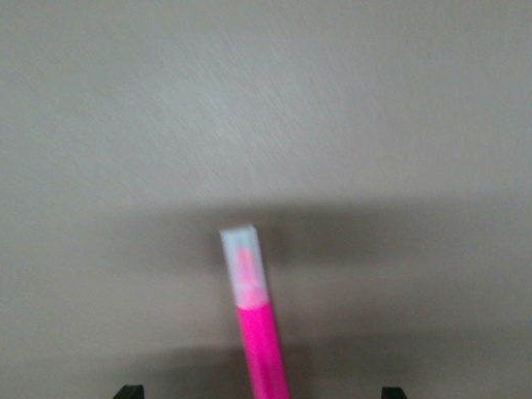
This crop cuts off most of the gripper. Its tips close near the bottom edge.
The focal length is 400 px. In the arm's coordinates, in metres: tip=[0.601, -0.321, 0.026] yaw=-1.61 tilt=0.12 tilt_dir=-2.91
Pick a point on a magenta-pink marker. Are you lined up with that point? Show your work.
Magenta-pink marker: pixel (264, 373)
Spot straight below the gripper: (265, 366)
Offset right in the picture ≈ -0.001 m
Offset up in the picture ≈ -0.004 m
Picture right, in the arm's axes = (cos(yaw), sin(yaw)) = (cos(-1.61), sin(-1.61)) = (-0.039, -0.999)
Picture up, in the arm's axes = (-sin(yaw), cos(yaw)) = (0.999, -0.039)
Move = offset right × picture right + offset up × picture up = -0.001 × (-0.039, -0.999) + (-0.004) × (0.999, -0.039) = (-0.004, 0.001) m
New position = tip + move = (0.601, -0.321) + (-0.004, 0.001) = (0.597, -0.320) m
Length of the move = √((-0.004)² + 0.001²) = 0.004 m
Lined up (within 0.02 m)? 0.004 < 0.02, so yes
